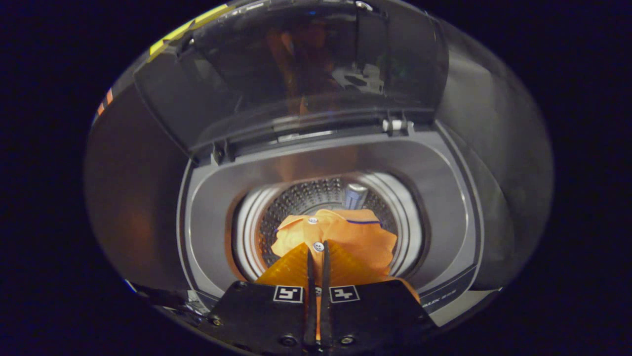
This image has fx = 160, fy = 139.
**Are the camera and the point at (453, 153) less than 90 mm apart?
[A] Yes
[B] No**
B

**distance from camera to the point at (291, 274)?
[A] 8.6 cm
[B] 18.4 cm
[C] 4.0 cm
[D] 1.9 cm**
A

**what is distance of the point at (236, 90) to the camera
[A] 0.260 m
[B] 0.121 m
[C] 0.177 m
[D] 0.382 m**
B

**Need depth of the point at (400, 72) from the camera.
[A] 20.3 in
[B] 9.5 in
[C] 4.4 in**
C

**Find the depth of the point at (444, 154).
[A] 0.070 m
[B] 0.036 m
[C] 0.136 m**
C

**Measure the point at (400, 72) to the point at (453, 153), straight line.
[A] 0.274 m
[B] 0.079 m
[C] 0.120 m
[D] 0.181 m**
C

